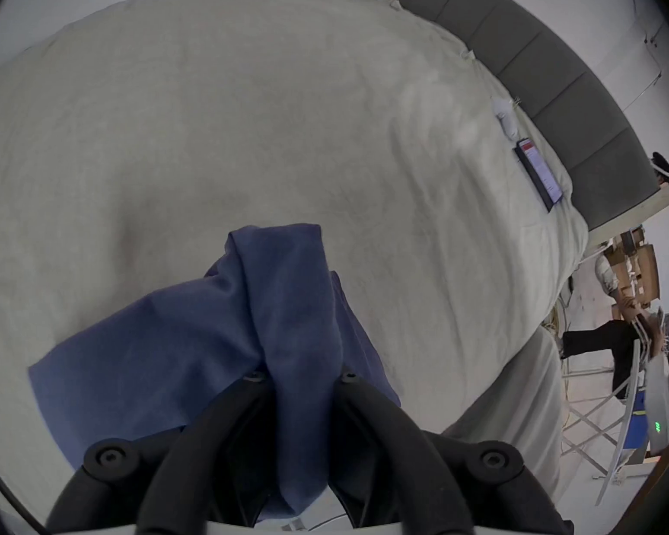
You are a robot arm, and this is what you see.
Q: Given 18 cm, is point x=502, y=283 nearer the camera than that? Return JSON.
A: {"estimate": false}
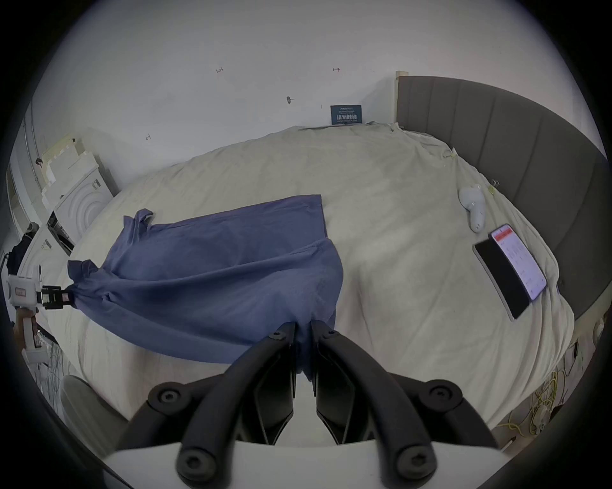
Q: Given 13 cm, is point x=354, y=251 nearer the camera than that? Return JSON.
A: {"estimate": false}
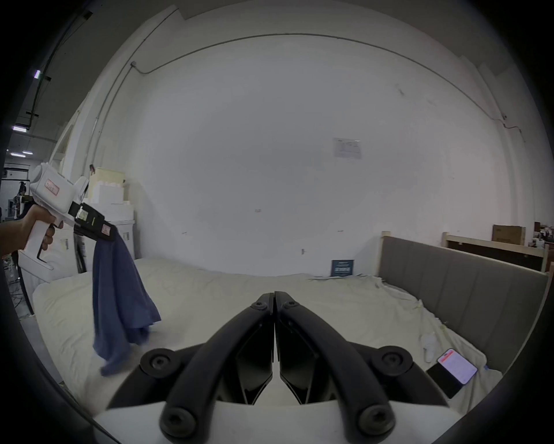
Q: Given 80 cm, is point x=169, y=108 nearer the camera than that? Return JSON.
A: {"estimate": false}
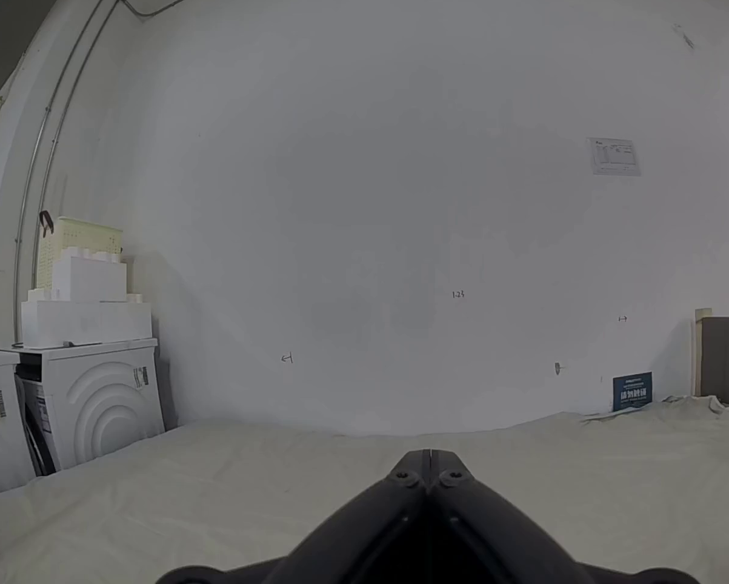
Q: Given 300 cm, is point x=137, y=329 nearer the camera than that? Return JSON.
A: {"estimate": true}
